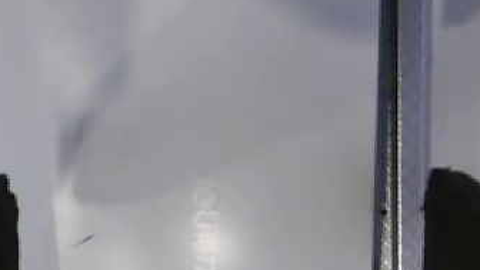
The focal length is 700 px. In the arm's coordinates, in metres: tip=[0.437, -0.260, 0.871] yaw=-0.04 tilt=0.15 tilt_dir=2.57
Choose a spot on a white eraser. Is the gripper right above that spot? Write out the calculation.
White eraser: at (220, 140)
Going straight down, the gripper lands at: (235, 124)
Offset right in the picture ≈ -0.004 m
Offset up in the picture ≈ -0.004 m
Picture right, in the arm's axes = (cos(yaw), sin(yaw)) = (cos(-0.04), sin(-0.04)) = (0.999, -0.040)
Picture up, in the arm's axes = (-sin(yaw), cos(yaw)) = (0.040, 0.999)
Move = offset right × picture right + offset up × picture up = -0.004 × (0.999, -0.040) + (-0.004) × (0.040, 0.999) = (-0.004, -0.004) m
Target = tip + move = (0.437, -0.260) + (-0.004, -0.004) = (0.433, -0.264) m
Length of the move = √((-0.004)² + (-0.004)²) = 0.006 m
Lined up (within 0.02 m)? 0.006 < 0.02, so yes
